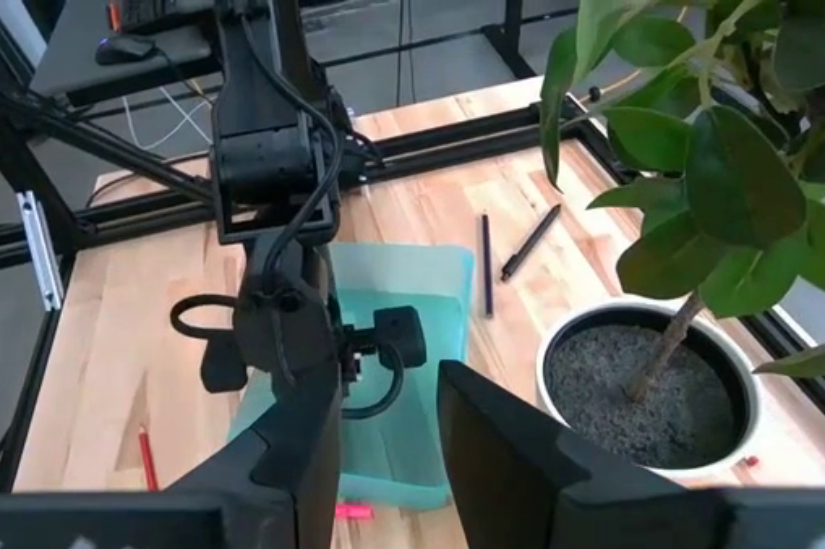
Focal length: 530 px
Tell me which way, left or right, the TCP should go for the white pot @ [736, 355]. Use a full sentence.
To grasp the white pot @ [736, 355], the jaws have to slide right.
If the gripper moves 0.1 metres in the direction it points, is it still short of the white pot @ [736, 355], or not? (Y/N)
Y
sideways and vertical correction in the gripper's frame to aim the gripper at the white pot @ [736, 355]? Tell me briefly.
Move 0.242 metres right and 0.102 metres down.
